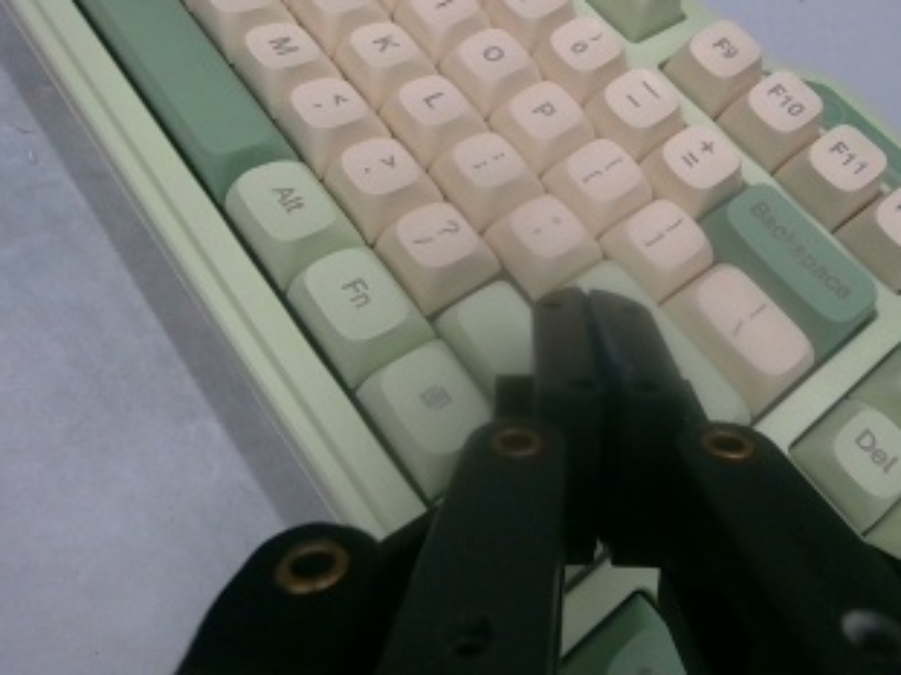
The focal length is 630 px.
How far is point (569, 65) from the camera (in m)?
0.139
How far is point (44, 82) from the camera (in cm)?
15.1
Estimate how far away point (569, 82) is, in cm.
13.9
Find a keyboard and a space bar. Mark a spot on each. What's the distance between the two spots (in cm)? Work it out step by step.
Keyboard: at (407, 152), depth ≈ 13.0 cm
Space bar: at (224, 131), depth ≈ 12.0 cm
Difference across the image ≈ 3.3 cm
Depth difference = 13.0 − 12.0 = 1.0 cm
Straight-line distance = √(difference across the image² + depth difference²) = √(3.3² + 1.0²) = 3.4 cm
